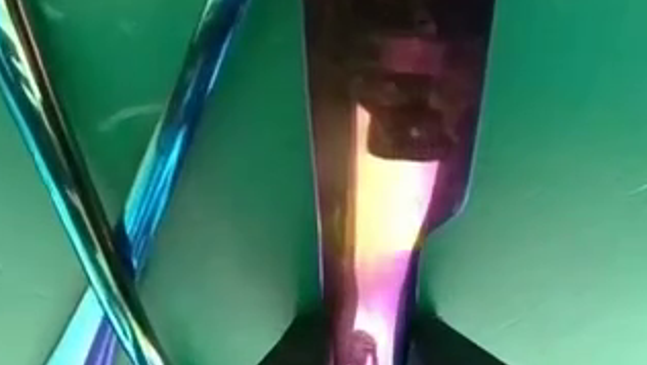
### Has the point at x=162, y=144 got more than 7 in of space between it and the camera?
no

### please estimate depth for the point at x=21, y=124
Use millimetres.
approx. 96 mm

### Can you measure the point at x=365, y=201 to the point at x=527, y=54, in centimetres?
approx. 2.9 cm

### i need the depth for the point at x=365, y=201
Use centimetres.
approx. 8.7 cm

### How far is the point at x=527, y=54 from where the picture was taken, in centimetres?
approx. 8.9 cm

